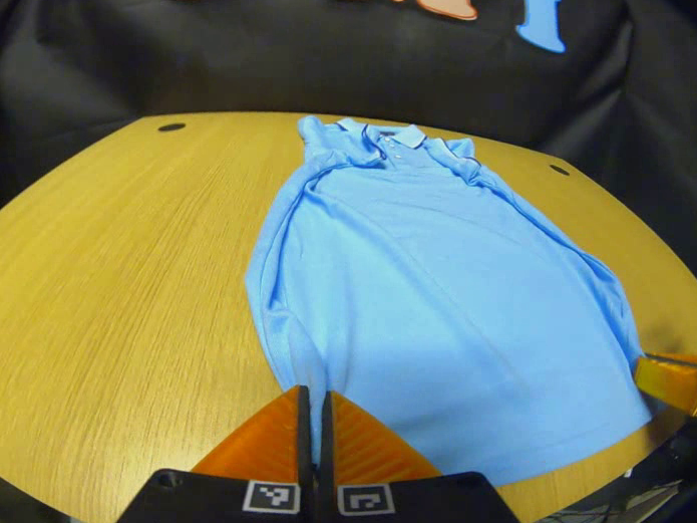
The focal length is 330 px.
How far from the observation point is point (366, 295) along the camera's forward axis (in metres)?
0.207

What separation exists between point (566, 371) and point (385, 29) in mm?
679

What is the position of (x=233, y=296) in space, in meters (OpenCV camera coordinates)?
(-0.072, 0.025, 0.192)

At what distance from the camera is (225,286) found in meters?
0.197

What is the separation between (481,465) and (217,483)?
134 millimetres

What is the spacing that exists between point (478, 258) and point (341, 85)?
0.521m

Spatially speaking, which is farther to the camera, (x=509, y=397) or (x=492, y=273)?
(x=492, y=273)

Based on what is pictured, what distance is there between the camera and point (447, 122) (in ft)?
2.135

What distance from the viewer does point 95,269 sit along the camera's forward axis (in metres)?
0.183

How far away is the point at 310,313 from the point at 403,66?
2.040 feet

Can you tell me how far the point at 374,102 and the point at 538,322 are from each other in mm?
590

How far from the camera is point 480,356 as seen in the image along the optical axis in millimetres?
177

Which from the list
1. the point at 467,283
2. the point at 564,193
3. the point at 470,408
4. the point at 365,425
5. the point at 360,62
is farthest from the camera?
the point at 360,62

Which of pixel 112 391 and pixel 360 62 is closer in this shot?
pixel 112 391

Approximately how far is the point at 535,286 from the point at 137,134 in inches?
24.90

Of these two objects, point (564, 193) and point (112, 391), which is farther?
point (564, 193)

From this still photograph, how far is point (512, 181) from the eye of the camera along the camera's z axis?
17.65 inches

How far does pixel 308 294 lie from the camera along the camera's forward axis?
200mm

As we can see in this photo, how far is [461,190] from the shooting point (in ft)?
1.200

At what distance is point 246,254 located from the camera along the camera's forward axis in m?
0.225

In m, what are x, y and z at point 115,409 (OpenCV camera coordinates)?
(-0.116, 0.086, 0.114)

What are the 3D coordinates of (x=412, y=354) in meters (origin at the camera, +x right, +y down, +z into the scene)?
(0.038, 0.061, 0.176)

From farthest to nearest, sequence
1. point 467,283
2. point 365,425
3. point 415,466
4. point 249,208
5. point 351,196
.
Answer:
1. point 351,196
2. point 249,208
3. point 467,283
4. point 365,425
5. point 415,466
